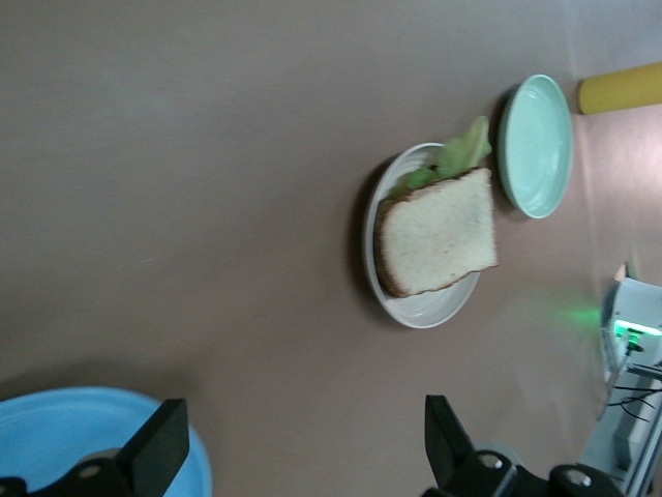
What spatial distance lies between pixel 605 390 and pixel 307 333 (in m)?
0.898

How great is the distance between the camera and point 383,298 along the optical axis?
0.395 m

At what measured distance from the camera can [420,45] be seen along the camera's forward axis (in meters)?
0.429

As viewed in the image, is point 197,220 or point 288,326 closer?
point 197,220

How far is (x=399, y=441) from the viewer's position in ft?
1.536

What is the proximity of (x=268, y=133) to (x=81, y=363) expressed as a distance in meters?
0.214

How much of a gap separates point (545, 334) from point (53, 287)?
706mm

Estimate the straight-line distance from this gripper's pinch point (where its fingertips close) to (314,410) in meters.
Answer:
0.237

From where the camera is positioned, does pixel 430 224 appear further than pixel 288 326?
Yes

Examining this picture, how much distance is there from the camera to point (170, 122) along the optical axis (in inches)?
10.98

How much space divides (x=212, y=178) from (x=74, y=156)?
0.290 feet

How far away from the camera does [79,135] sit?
9.69 inches

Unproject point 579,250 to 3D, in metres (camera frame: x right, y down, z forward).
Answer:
(0.461, -0.006, 0.748)

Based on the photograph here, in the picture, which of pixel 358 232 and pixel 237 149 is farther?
pixel 358 232

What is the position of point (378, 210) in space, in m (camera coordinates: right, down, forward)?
(0.041, -0.040, 0.377)

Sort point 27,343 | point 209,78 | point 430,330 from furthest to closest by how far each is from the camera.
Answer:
point 430,330 > point 209,78 > point 27,343

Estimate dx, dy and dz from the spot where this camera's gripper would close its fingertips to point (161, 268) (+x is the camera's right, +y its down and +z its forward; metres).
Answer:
(-0.112, -0.051, 0.120)

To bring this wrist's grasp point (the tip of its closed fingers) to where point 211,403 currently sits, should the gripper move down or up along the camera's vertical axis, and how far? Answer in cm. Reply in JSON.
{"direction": "down", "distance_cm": 5.7}

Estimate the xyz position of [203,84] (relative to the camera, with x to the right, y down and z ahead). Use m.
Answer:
(-0.096, -0.123, 0.291)

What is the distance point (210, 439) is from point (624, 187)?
3.189 ft

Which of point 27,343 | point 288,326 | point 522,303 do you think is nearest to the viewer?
point 27,343

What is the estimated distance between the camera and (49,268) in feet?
0.796

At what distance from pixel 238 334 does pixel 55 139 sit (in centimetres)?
18.4

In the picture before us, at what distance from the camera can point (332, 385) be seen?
0.395m

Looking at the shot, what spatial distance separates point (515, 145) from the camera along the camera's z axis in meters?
0.559

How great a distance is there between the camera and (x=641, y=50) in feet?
2.835

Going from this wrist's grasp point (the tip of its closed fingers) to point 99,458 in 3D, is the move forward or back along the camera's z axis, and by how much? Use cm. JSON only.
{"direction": "back", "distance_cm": 5.6}
